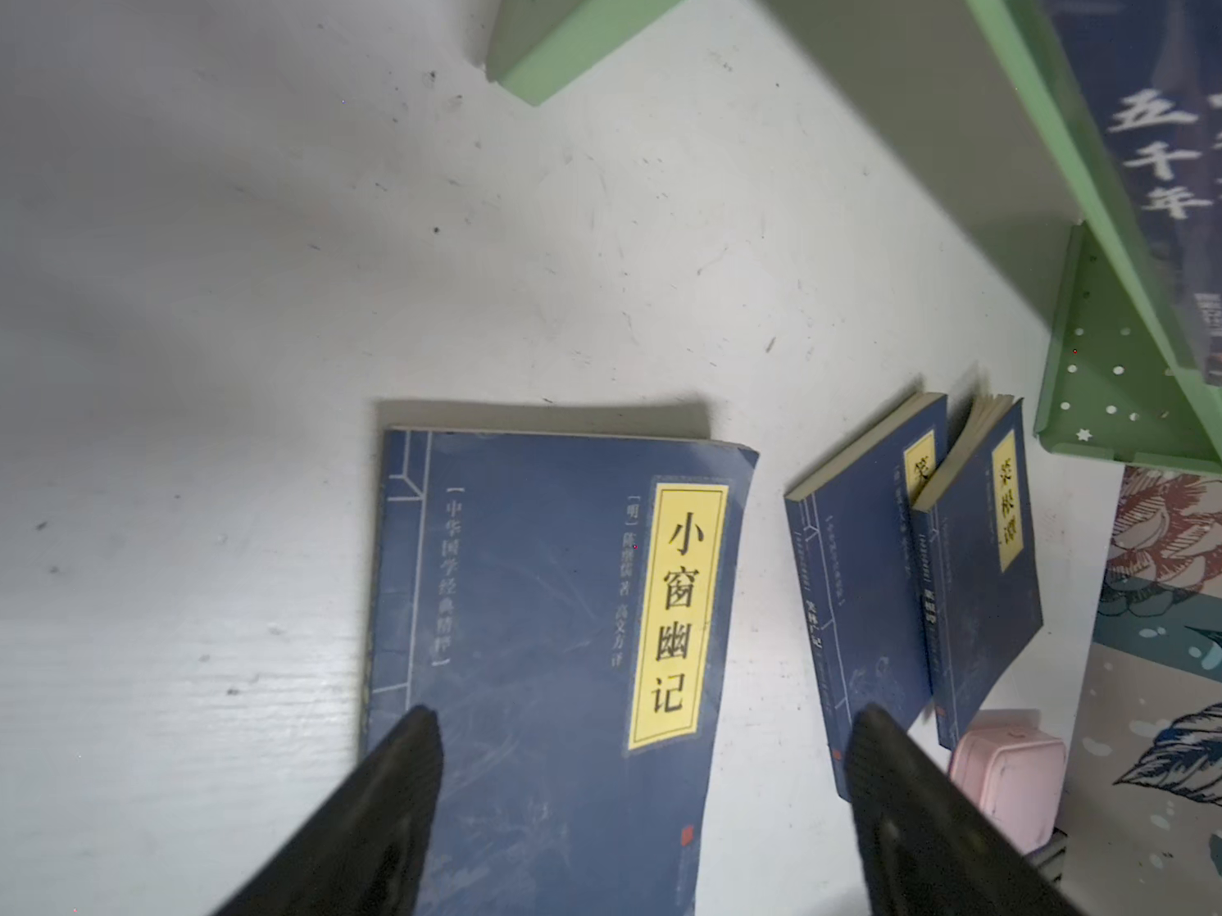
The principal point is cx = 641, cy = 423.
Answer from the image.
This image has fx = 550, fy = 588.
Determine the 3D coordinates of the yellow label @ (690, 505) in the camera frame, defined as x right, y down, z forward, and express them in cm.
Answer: [1.8, 3.0, 20.0]
